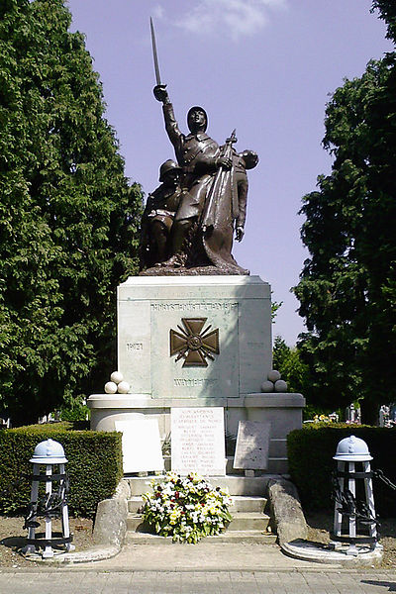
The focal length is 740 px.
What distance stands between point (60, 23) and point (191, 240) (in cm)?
1261

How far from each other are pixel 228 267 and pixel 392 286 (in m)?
4.69

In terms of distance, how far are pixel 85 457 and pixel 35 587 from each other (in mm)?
2870

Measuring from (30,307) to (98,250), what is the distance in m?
5.50

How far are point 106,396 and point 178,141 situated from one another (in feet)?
18.5

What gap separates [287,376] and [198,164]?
20.2m

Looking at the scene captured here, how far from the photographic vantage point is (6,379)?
16234 millimetres

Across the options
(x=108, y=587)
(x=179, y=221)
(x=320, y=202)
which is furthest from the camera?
(x=320, y=202)

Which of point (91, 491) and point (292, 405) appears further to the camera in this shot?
point (292, 405)

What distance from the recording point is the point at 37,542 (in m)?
7.80

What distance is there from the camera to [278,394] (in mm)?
12180

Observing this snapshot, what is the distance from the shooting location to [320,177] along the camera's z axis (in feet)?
93.2

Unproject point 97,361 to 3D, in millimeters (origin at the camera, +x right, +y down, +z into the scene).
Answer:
(-3058, 1973, 22391)

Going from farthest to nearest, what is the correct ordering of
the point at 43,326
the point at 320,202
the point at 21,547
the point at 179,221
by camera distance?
the point at 320,202 → the point at 43,326 → the point at 179,221 → the point at 21,547

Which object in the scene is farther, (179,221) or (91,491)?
(179,221)

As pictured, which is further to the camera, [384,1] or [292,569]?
[384,1]

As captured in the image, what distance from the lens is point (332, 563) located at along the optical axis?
24.9 feet

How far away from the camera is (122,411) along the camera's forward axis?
12.0m

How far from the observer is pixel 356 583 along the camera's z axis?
22.9 feet

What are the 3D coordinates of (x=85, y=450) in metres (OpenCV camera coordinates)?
(-1.47, 2.02, 9.66)

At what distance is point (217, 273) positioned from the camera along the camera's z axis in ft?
44.4

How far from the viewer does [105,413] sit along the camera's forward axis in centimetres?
1200

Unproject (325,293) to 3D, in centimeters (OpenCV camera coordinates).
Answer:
(458, -12, 2647)
